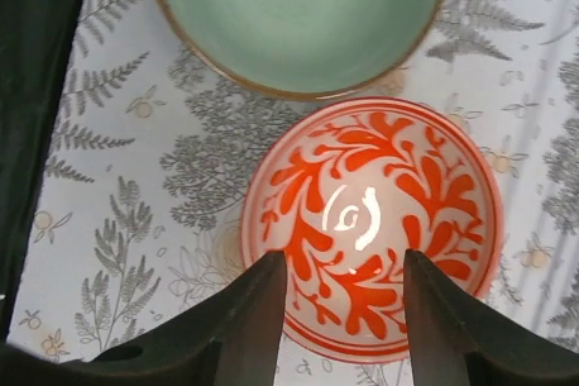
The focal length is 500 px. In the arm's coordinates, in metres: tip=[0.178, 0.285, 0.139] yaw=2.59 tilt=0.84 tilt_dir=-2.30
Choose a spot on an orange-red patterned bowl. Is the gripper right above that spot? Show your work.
Orange-red patterned bowl: at (374, 179)
Where the gripper would land: (306, 227)
Offset right in the picture ≈ 0.035 m
Offset up in the picture ≈ 0.024 m
Picture right, in the arm's axes = (cos(yaw), sin(yaw)) = (cos(2.59), sin(2.59)) = (-0.852, 0.524)
Picture up, in the arm's axes = (-sin(yaw), cos(yaw)) = (-0.524, -0.852)
Move = offset right × picture right + offset up × picture up = 0.035 × (-0.852, 0.524) + 0.024 × (-0.524, -0.852) = (-0.042, -0.002) m
Target = tip + move = (0.178, 0.285) + (-0.042, -0.002) = (0.136, 0.283) m
Distance to move = √((-0.042)² + (-0.002)²) = 0.042 m
Lined up (within 0.02 m)? 0.042 ≥ 0.02, so no
